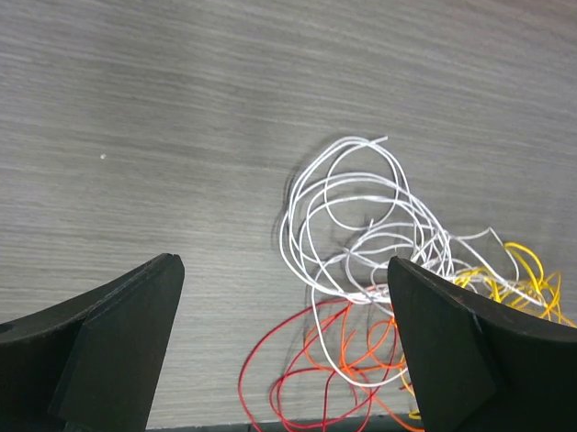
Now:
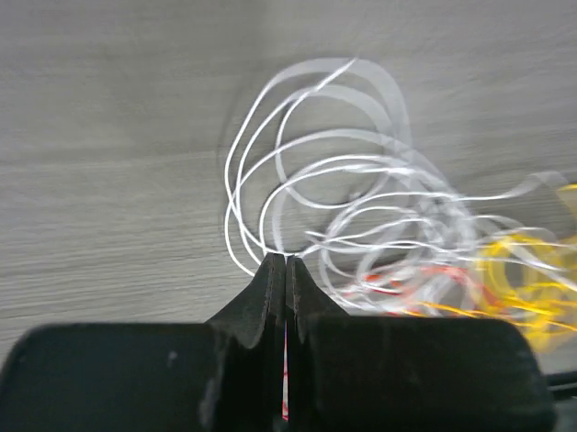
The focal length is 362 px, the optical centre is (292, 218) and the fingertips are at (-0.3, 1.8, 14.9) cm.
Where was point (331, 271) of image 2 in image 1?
[345, 281]
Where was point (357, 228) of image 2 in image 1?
[369, 248]
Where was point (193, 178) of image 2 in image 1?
[265, 187]
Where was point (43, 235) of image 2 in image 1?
[138, 208]
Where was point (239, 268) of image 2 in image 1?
[284, 265]
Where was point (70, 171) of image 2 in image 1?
[180, 163]
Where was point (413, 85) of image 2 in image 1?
[417, 153]
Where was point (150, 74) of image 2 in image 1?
[259, 107]
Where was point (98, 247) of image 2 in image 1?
[176, 227]
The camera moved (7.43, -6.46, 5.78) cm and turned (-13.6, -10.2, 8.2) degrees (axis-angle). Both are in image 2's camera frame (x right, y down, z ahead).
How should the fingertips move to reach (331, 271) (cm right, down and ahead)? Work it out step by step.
Match in image 1: (345, 281)
Lens distortion: small
Corrected for the turn = (345, 281) rotated by (13.6, 10.2, -8.2) degrees = (415, 182)
Disparity in y = 182 − 271 = -89 px
Pixels from centre = 182 − 218 = -36 px
Depth = (focal length × move down − pixels from centre × move ahead) / disparity = (362 × (-6.46) − (-36) × 5.78) / (-89) = (-2338.52 − (-208.08)) / (-89) = -2130.44 / (-89) = 23.9 cm
Right of the camera = (x − centre x) × depth / focal length = (331 − 292) × 23.9 / 362 = 2.6 cm
Down from the camera = (y − centre y) × depth / focal length = (271 − 218) × 23.9 / 362 = 3.5 cm
Offset = (right, down, depth) − fingertips = (2.6, 3.5, 23.9) − (-0.3, 1.8, 14.9) = (2.9, 1.7, 9.0) cm
Would the fingertips close on that exact spot? no
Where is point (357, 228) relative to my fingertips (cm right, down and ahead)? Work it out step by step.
Match in image 1: (369, 248)
Lens distortion: small
Corrected for the turn = (369, 248) rotated by (13.6, 10.2, -8.2) degrees = (439, 144)
Disparity in y = 144 − 228 = -84 px
Pixels from centre = 144 − 218 = -74 px
Depth = (focal length × move down − pixels from centre × move ahead) / disparity = (362 × (-6.46) − (-74) × 5.78) / (-84) = (-2338.52 − (-427.72)) / (-84) = -1910.8 / (-84) = 22.7 cm
Right of the camera = (x − centre x) × depth / focal length = (357 − 292) × 22.7 / 362 = 4.1 cm
Down from the camera = (y − centre y) × depth / focal length = (228 − 218) × 22.7 / 362 = 0.6 cm
Offset = (right, down, depth) − fingertips = (4.1, 0.6, 22.7) − (-0.3, 1.8, 14.9) = (4.4, -1.2, 7.8) cm
Would the fingertips close on that exact spot? no
